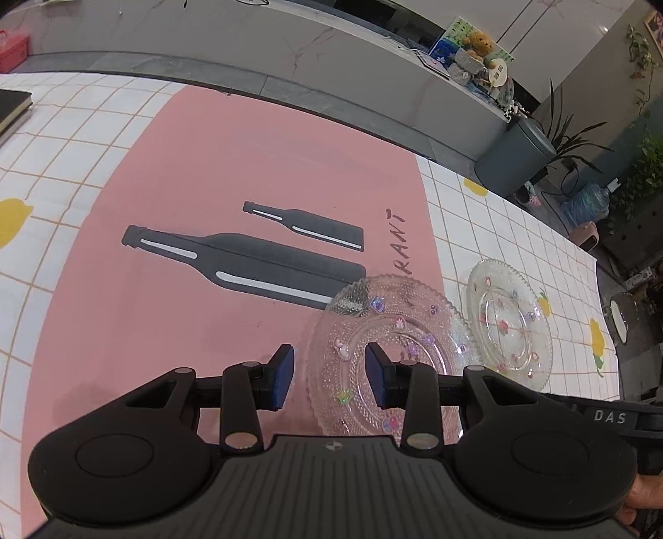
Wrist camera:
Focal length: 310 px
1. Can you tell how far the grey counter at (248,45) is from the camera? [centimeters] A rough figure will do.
About 96 centimetres.
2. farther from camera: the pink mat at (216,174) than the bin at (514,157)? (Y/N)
N
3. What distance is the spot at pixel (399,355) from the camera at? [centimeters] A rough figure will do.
About 22 centimetres from the camera.
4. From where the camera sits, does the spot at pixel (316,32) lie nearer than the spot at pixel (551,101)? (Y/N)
Y
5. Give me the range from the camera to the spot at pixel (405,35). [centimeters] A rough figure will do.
The camera is 117 centimetres from the spot at pixel (405,35).
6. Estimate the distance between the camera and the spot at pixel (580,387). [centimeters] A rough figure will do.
Estimated at 32 centimetres.
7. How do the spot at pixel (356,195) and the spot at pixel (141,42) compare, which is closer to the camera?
I'd say the spot at pixel (356,195).
